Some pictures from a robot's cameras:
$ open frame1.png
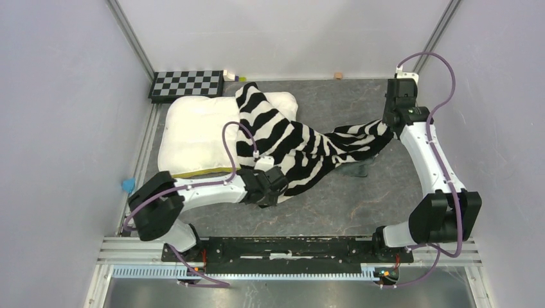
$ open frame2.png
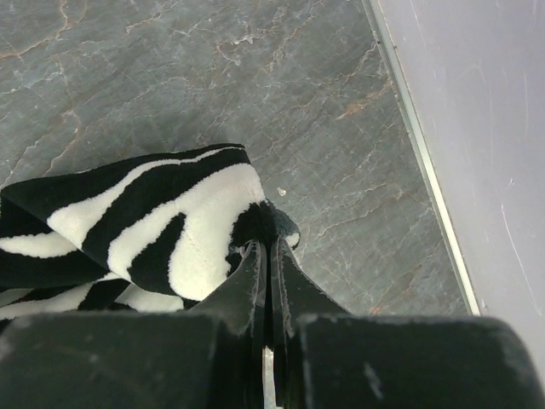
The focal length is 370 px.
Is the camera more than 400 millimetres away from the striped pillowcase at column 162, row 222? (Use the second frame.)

no

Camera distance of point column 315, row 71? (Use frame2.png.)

roughly 364 millimetres

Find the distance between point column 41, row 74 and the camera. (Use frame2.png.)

roughly 316 millimetres

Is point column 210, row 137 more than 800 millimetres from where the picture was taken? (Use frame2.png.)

no

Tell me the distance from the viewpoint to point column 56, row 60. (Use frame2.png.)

roughly 318 millimetres

